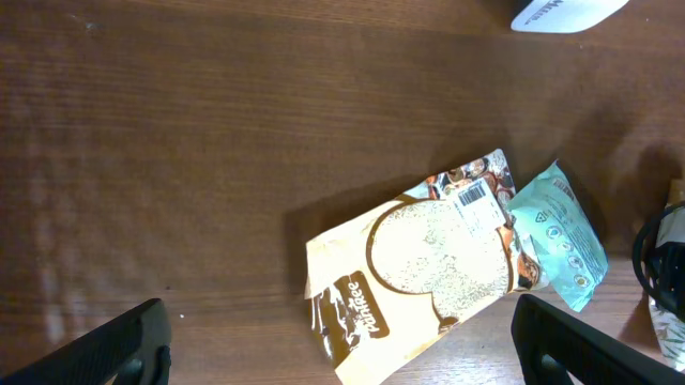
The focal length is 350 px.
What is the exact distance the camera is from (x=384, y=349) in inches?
12.58

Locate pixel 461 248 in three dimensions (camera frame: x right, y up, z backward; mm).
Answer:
(113, -53, -333)

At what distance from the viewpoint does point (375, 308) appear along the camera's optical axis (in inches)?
12.39

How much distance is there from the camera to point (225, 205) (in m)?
0.313

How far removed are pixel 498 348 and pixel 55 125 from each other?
1.530 ft

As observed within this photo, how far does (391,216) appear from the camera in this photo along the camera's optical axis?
320 mm

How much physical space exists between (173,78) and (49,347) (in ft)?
0.839

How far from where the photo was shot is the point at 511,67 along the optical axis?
0.348 m

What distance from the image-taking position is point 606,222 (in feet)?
1.225

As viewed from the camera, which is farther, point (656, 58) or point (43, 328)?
point (656, 58)

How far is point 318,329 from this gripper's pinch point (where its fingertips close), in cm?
23.4

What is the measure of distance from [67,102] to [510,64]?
40.7 centimetres

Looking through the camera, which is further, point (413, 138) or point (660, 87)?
point (660, 87)

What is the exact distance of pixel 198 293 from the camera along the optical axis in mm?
313

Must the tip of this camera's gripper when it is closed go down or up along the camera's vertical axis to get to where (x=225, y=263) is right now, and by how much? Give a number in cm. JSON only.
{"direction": "down", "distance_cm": 3.0}

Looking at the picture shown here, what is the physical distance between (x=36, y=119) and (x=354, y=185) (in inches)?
10.82

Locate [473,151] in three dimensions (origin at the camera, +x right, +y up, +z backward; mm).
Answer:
(129, 42, -346)

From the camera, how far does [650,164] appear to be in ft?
1.240

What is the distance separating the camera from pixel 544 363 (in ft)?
0.268

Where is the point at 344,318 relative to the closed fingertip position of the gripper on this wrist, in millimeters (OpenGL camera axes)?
(1, -78, -214)

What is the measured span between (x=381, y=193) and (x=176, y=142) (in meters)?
0.191

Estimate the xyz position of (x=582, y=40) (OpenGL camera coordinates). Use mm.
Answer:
(249, 160, -358)

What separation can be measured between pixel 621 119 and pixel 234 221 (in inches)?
16.33

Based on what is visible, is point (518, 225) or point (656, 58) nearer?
point (518, 225)

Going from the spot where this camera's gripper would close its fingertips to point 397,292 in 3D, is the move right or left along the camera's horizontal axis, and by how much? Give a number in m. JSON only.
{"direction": "right", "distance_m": 0.050}
